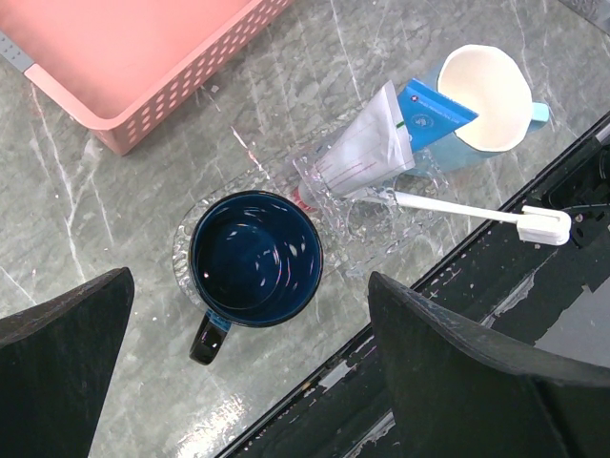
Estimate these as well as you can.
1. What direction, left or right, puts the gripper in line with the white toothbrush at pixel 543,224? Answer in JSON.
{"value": "right"}
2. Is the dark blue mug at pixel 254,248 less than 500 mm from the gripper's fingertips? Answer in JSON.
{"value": true}
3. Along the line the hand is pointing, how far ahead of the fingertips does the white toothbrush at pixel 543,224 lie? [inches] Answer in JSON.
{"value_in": 3.4}
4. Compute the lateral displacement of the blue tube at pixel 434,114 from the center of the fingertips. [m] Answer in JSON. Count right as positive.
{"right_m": 0.107}
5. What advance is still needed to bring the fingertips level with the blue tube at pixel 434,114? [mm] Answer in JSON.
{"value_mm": 133}
